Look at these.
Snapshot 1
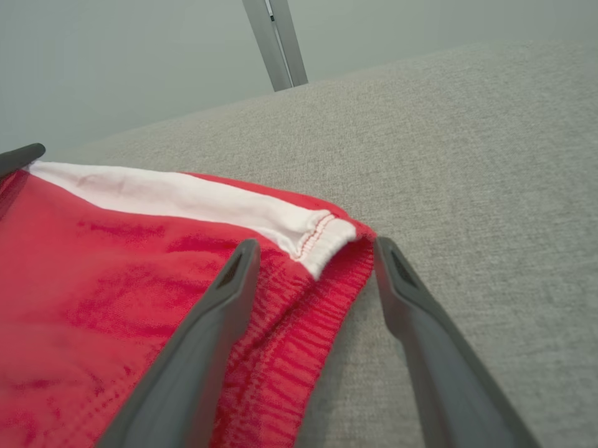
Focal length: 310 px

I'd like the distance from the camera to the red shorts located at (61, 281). 14.5 centimetres
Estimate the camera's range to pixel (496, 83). 19.2 centimetres
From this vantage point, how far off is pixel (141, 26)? 51.9 centimetres
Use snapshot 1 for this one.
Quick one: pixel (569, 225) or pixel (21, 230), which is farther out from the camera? pixel (21, 230)
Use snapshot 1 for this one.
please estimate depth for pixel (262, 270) 11.7 centimetres
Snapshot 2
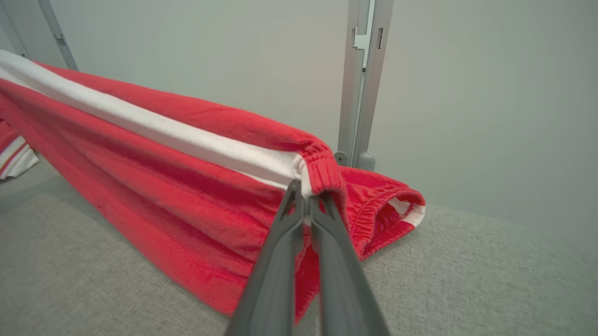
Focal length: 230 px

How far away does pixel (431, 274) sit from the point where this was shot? 15.8 centimetres
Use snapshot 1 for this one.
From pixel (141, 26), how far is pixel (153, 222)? 53.5 centimetres
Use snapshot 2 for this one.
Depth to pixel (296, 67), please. 47.7 centimetres
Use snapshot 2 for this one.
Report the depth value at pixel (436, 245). 17.9 centimetres
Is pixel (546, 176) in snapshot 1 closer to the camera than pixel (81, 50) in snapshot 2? yep
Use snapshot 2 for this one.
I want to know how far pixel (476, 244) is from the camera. 18.1 centimetres
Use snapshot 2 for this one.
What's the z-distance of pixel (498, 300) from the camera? 14.2 centimetres
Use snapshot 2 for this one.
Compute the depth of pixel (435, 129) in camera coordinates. 43.6 centimetres
